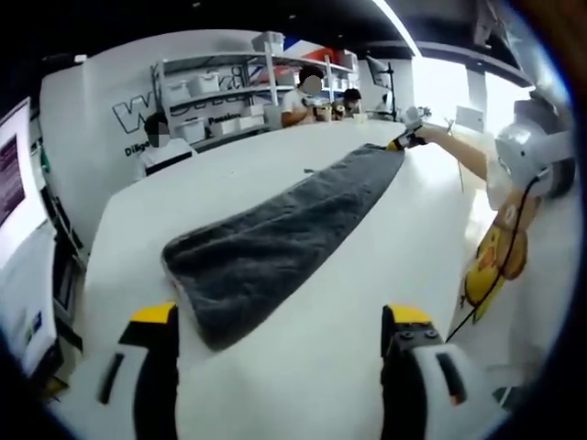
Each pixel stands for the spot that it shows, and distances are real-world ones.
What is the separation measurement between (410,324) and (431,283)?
141 mm

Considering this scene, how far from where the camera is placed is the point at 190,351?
0.138 m

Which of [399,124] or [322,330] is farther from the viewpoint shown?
[399,124]

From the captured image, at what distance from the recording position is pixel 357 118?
61.49 inches

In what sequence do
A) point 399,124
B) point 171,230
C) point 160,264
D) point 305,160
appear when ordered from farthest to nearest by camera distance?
1. point 399,124
2. point 305,160
3. point 171,230
4. point 160,264

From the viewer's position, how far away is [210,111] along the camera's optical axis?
2.234m

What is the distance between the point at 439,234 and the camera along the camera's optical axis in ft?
0.768

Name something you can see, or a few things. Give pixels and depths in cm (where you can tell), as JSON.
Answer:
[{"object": "monitor", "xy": [14, 165]}, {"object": "dark grey towel", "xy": [275, 234]}, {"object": "white table", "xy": [183, 192], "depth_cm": 48.9}]

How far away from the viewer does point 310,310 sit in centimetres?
17.6

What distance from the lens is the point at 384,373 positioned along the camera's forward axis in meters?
0.061

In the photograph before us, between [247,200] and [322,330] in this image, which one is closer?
[322,330]

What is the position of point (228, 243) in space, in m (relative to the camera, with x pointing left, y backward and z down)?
(0.078, -0.236, 0.029)

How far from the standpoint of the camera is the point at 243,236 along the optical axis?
24.7cm

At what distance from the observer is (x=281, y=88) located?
97.55 inches

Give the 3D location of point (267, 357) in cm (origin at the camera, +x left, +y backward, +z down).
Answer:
(2.0, -13.7, 12.0)

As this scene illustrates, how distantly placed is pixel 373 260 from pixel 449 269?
111 millimetres

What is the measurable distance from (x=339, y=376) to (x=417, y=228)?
0.784ft

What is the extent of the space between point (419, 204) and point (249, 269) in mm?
321
